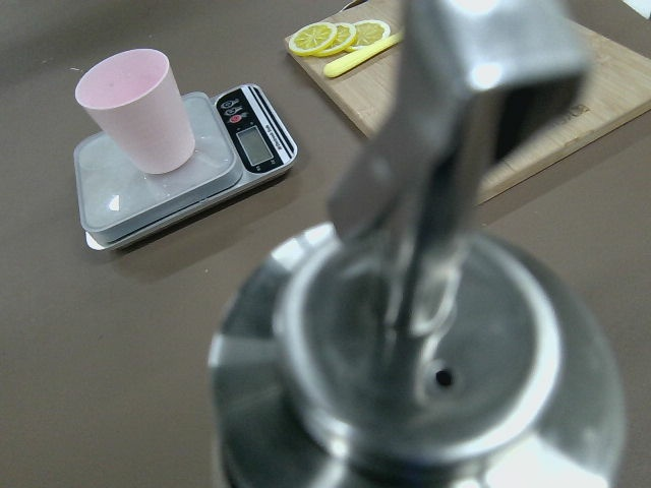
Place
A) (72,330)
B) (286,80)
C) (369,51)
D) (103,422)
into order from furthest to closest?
1. (286,80)
2. (369,51)
3. (72,330)
4. (103,422)

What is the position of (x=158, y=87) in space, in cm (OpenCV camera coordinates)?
(-12.8, -11.7, 35.6)

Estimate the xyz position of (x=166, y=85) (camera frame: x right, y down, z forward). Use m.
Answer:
(-0.124, -0.121, 0.363)

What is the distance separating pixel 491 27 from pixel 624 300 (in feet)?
1.000

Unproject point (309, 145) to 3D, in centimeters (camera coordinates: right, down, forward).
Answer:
(-1.7, -9.5, 46.1)

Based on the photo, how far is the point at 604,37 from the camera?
1.448 ft

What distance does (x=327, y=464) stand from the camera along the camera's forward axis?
10.7cm

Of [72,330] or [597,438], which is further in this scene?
[72,330]

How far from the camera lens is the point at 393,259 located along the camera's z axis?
0.347ft

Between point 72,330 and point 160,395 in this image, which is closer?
point 160,395

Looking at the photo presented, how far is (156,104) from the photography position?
1.188 feet

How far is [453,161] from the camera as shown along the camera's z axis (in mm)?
79

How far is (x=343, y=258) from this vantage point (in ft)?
0.431

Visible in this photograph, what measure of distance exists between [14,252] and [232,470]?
44.9 centimetres

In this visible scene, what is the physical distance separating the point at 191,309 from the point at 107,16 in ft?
1.951

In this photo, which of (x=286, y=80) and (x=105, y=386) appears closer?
(x=105, y=386)

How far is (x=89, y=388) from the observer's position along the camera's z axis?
1.154 feet

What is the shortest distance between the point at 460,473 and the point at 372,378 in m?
0.028

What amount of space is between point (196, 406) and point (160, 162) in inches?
8.13

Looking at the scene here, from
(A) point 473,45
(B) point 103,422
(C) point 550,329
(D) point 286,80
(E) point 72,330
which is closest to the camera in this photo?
(A) point 473,45

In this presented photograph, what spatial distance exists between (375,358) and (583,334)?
0.119 m

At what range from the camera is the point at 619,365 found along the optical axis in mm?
287

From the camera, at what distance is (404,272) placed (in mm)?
106
